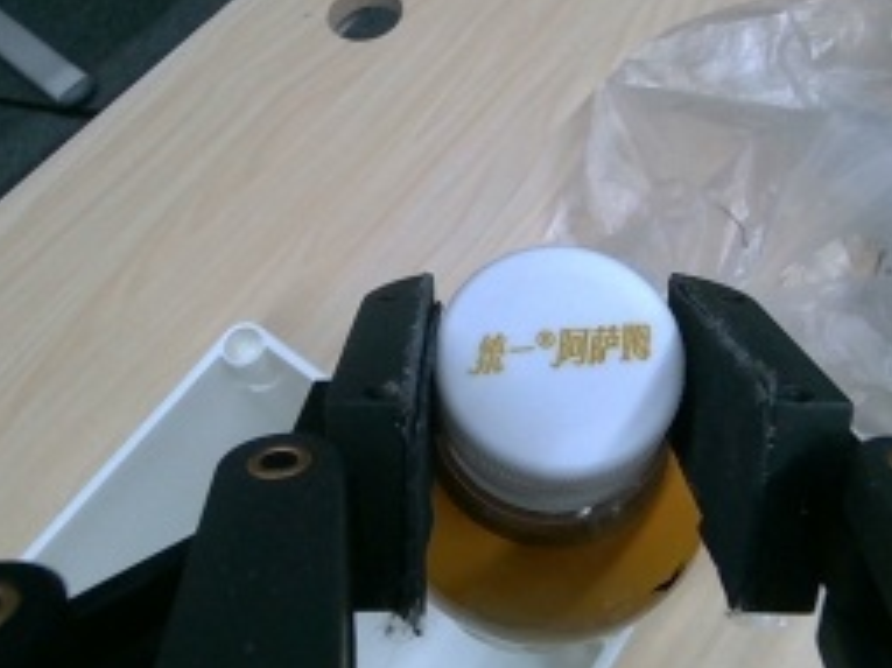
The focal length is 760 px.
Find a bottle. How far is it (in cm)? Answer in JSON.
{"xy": [564, 508], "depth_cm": 8.5}
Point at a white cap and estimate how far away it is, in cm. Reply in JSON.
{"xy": [561, 340], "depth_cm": 8.8}
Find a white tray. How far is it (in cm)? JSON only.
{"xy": [236, 400], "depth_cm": 33.3}
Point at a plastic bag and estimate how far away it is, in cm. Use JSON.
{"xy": [855, 155], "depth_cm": 38.5}
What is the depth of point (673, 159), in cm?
37.7
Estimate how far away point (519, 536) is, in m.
0.09
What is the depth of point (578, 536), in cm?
9.1
